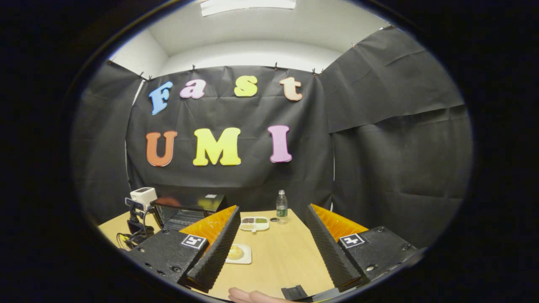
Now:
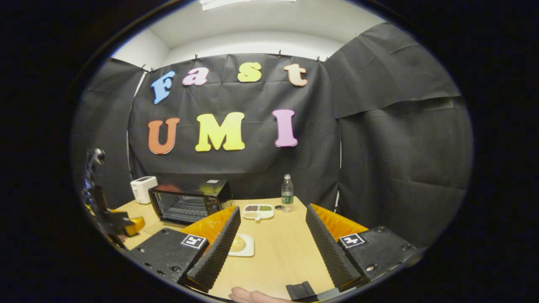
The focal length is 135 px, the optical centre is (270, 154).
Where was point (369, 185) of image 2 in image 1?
[361, 198]
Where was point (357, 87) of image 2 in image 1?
[351, 101]
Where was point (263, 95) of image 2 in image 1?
[259, 110]
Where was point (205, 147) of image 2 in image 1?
[203, 162]
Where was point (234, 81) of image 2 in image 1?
[230, 96]
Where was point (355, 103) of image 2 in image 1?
[349, 118]
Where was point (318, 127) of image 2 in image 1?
[312, 142]
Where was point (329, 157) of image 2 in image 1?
[322, 171]
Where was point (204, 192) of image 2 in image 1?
[203, 207]
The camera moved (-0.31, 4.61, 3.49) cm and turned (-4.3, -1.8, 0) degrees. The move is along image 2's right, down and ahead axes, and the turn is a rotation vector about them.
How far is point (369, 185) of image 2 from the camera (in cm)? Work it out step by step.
In image 1: (361, 198)
Lens distortion: too large to triangulate
Depth by eye ≈ 63.3 cm
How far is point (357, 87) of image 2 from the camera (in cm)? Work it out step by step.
In image 1: (351, 101)
Lens distortion: too large to triangulate
Depth by eye ≈ 66.4 cm
